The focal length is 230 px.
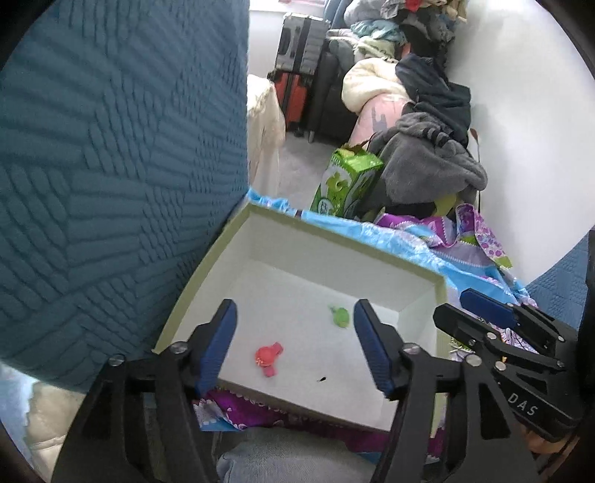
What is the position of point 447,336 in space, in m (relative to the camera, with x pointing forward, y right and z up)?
(0.179, 0.153, -0.092)

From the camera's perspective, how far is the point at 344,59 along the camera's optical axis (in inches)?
36.71

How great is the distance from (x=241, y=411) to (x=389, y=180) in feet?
2.361

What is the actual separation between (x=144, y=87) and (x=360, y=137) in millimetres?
1026

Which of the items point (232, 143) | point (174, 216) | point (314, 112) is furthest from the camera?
point (314, 112)

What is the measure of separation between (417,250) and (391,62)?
954 mm

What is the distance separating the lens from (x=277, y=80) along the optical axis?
44.37 inches

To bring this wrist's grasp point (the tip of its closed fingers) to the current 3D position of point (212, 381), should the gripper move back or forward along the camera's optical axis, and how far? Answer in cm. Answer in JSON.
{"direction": "back", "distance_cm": 6.3}

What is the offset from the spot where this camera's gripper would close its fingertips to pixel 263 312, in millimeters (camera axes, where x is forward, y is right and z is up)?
(143, -39, -49)

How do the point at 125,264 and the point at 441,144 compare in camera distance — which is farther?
the point at 441,144

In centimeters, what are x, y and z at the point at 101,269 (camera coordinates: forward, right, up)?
(9.4, -10.8, -1.4)

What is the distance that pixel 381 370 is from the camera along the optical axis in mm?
70

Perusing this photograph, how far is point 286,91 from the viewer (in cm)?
118.2

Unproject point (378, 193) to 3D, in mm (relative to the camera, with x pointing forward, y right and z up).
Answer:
(754, 293, 181)

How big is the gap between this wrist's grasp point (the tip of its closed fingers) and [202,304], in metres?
0.116

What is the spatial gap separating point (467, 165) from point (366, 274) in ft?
1.801

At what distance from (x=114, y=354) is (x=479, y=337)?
0.225 meters

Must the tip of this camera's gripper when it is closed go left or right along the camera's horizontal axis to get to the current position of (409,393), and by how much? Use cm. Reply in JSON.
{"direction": "right", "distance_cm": 3.4}

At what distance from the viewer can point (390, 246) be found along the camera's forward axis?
0.370 metres

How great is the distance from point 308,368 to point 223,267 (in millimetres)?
152

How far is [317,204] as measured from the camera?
828mm

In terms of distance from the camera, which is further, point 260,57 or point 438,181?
point 260,57

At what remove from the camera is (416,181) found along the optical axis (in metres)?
0.591

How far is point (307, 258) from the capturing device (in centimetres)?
27.5

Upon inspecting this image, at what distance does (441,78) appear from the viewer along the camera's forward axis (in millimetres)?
623

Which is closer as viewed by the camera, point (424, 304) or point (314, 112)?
point (424, 304)

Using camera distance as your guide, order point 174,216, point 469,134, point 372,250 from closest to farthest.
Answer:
point 174,216 < point 372,250 < point 469,134
